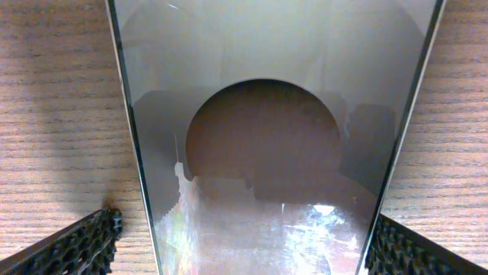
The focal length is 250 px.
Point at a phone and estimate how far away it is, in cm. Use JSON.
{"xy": [271, 84], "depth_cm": 6.8}
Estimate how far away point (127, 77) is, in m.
0.068
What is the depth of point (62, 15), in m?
0.066
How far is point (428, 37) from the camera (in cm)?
6.3
